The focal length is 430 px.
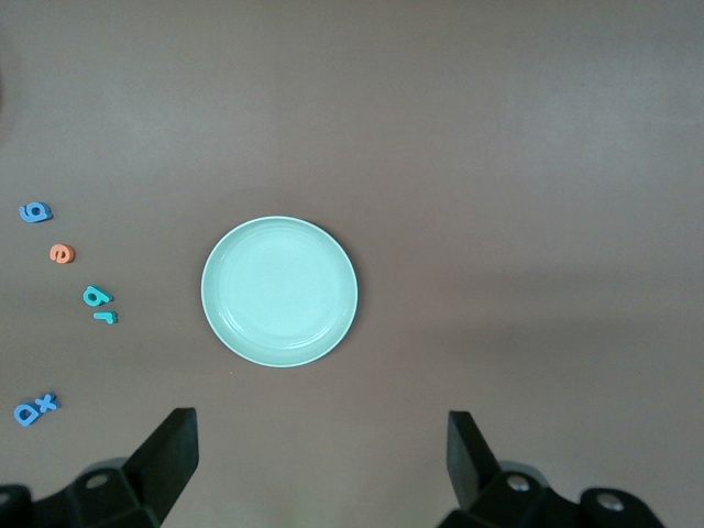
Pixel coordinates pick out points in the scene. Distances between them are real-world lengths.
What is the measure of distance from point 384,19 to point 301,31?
99 mm

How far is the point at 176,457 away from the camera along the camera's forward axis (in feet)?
0.433

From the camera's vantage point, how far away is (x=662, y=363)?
0.581 metres

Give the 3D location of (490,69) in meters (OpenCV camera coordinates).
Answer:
(0.163, -0.236, 0.510)

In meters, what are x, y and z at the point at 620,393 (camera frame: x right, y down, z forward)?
(0.372, 0.178, 0.590)

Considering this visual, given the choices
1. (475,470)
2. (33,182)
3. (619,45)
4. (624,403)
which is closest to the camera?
(475,470)

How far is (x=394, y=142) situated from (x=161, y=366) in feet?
1.438

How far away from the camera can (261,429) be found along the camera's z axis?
1.991ft

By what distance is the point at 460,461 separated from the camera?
0.130 metres

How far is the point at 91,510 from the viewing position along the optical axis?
0.313 ft

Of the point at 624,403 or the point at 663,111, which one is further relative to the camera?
the point at 624,403

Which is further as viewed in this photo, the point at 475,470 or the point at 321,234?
the point at 321,234

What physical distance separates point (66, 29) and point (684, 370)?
91.2cm

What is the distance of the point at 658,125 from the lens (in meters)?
0.521

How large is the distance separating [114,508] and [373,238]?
0.471 metres

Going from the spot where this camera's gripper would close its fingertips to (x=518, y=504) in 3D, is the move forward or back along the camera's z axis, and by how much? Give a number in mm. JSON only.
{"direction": "back", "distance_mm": 67}

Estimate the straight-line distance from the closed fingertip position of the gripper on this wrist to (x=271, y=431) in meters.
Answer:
0.490

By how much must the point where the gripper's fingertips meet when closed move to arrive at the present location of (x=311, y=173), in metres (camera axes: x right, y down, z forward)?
(-0.043, -0.176, 0.373)

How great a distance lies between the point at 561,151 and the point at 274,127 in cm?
35.9

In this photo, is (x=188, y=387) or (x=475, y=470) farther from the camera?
(x=188, y=387)

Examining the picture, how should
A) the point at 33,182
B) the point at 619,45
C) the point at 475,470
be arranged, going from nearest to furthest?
1. the point at 475,470
2. the point at 619,45
3. the point at 33,182

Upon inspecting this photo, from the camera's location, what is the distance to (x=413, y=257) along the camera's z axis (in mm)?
556

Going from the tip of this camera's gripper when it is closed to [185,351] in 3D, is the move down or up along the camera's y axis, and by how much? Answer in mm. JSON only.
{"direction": "down", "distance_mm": 59}

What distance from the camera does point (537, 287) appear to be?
56.2 centimetres

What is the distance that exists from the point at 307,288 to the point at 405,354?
0.161m

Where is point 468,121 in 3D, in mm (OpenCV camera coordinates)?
(140, -178, 522)

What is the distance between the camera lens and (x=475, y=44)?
0.505 meters
